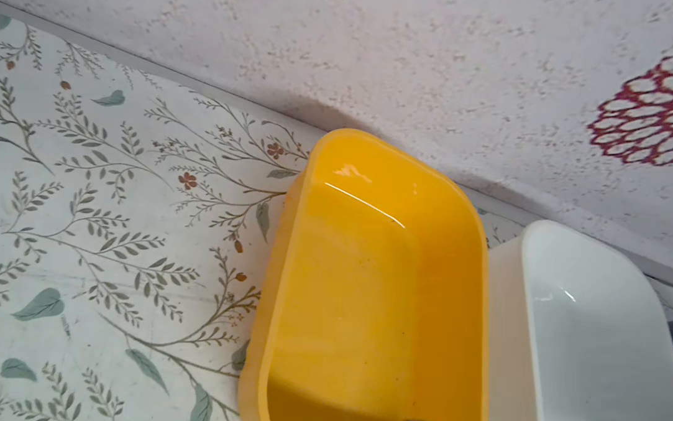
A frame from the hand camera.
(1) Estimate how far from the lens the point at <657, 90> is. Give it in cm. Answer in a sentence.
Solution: The camera sees the point at <657, 90> at a depth of 41.9 cm.
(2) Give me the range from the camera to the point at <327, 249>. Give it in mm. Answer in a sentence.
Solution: The distance between the lens and the point at <327, 249> is 365 mm.
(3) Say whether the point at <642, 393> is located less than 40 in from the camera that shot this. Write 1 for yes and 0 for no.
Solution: 1
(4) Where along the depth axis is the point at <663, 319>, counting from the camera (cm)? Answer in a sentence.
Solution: Relative to the camera, the point at <663, 319> sits at a depth of 48.7 cm.
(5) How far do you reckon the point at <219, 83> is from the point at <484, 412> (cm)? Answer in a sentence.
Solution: Going straight from the point at <219, 83> to the point at <484, 412> covers 32.9 cm.
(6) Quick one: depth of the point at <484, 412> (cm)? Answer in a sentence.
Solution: The range from the camera to the point at <484, 412> is 31.9 cm.
